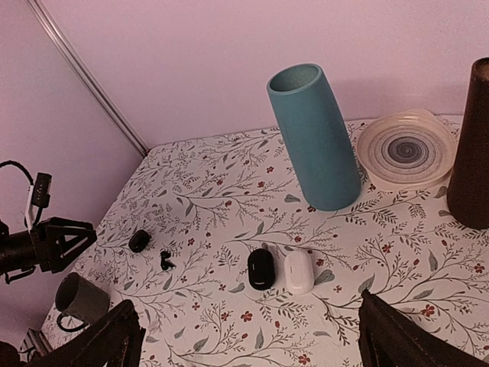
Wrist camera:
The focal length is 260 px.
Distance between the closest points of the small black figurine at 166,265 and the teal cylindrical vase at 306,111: 26.7 cm
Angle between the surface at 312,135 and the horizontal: 87 deg
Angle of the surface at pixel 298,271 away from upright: 85 deg
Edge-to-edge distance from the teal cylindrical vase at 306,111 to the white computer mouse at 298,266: 7.4 cm
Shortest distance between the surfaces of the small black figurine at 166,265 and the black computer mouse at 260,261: 16.6 cm
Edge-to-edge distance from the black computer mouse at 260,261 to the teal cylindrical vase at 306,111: 9.8 cm
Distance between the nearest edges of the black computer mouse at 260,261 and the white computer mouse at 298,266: 1.7 cm
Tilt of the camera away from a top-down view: 51 deg
